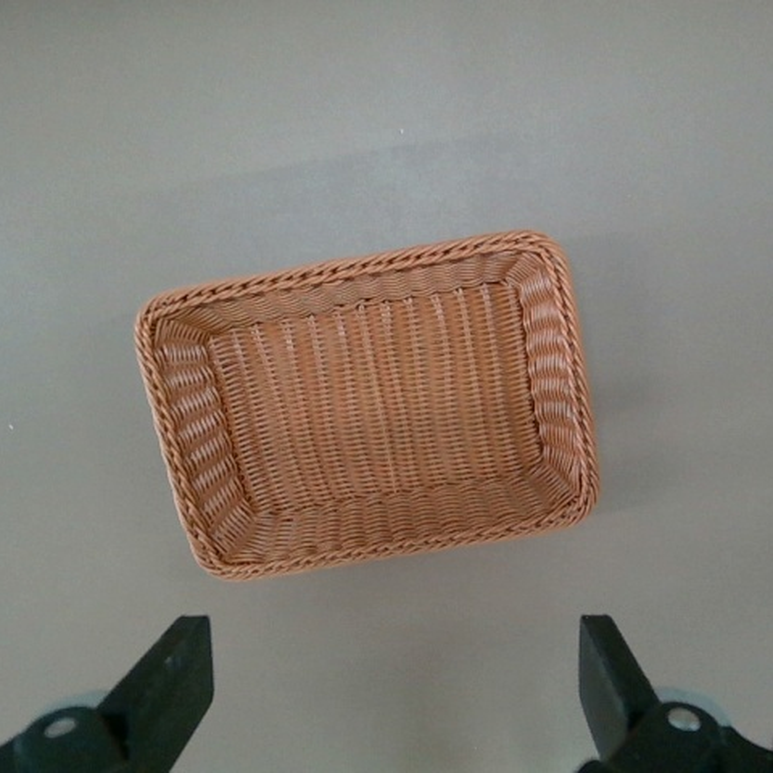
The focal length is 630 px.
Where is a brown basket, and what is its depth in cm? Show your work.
Pixel: (376, 406)
Opposite edges: (162, 442), (583, 372)
Size in the image = sqrt((583 - 162)^2 + (442 - 372)^2) = 427 px
Real size ≈ 33.9 cm
Distance = focal length * real size / size in the image = 630 * 33.9 / 427 = 50.0 cm
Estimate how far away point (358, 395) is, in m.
0.552
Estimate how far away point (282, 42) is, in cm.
50.8
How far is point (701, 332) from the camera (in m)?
0.548
